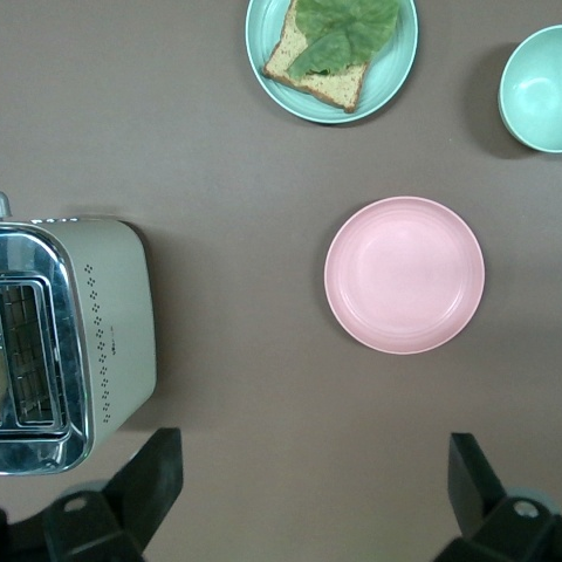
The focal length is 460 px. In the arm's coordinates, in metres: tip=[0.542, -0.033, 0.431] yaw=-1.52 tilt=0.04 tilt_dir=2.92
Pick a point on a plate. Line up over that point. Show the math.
Plate: at (404, 264)
Going straight down, the gripper lands at: (340, 293)
Offset right in the picture ≈ 0.084 m
Offset up in the picture ≈ 0.036 m
Picture right, in the arm's axes = (cos(yaw), sin(yaw)) = (cos(-1.52), sin(-1.52)) = (0.051, -0.999)
Picture up, in the arm's axes = (-sin(yaw), cos(yaw)) = (0.999, 0.051)
Move = offset right × picture right + offset up × picture up = 0.084 × (0.051, -0.999) + 0.036 × (0.999, 0.051) = (0.040, -0.082) m
Goal = tip + move = (0.542, -0.033) + (0.040, -0.082) = (0.582, -0.115) m
Length of the move = √(0.040² + (-0.082)²) = 0.091 m
Lined up already (within 0.02 m)? 0.091 ≥ 0.02, so no
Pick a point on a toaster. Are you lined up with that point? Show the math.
Toaster: at (57, 287)
Going straight down, the gripper lands at: (340, 293)
Offset right in the picture ≈ -0.258 m
Offset up in the picture ≈ 0.033 m
Picture right, in the arm's axes = (cos(yaw), sin(yaw)) = (cos(-1.52), sin(-1.52)) = (0.051, -0.999)
Picture up, in the arm's axes = (-sin(yaw), cos(yaw)) = (0.999, 0.051)
Move = offset right × picture right + offset up × picture up = -0.258 × (0.051, -0.999) + 0.033 × (0.999, 0.051) = (0.020, 0.259) m
Goal = tip + move = (0.542, -0.033) + (0.020, 0.259) = (0.562, 0.226) m
Length of the move = √(0.020² + 0.259²) = 0.260 m
Lined up (within 0.02 m)? 0.260 ≥ 0.02, so no
